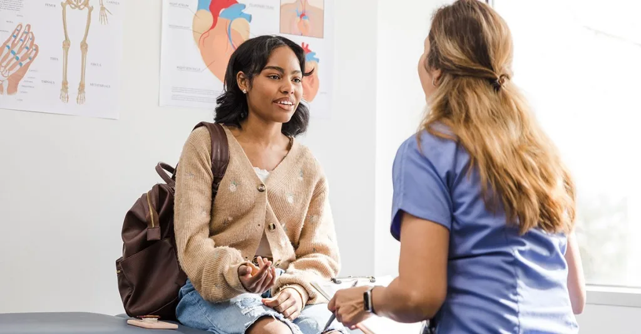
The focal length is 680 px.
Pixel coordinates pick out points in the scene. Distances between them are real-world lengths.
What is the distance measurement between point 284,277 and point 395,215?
2.81ft

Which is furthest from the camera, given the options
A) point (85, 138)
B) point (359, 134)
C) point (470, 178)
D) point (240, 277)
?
point (359, 134)

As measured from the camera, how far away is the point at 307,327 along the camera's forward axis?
1949 mm

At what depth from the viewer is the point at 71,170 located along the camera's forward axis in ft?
9.16

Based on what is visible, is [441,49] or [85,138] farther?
[85,138]

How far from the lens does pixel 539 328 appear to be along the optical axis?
1.24 m

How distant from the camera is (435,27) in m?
1.39

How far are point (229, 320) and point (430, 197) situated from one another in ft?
2.90

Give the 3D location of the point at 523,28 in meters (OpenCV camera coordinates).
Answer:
(1.08, -0.74, 3.62)

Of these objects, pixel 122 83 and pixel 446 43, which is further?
pixel 122 83

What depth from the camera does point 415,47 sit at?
12.2ft

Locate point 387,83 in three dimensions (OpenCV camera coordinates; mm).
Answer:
(362, -451, 3646)

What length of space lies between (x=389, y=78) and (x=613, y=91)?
112cm

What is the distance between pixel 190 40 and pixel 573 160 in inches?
76.8

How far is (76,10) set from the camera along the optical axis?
282 cm

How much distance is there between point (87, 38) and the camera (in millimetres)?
2832

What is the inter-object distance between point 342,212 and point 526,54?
1305 mm

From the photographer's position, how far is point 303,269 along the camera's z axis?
2.14m

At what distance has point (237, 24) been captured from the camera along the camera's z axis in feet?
10.3

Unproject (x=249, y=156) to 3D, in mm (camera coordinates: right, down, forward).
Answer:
(-234, -35, 2236)

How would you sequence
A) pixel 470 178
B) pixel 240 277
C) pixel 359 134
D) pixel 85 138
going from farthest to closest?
1. pixel 359 134
2. pixel 85 138
3. pixel 240 277
4. pixel 470 178

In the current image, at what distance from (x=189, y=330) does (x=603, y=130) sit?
2315mm

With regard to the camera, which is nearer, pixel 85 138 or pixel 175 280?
pixel 175 280
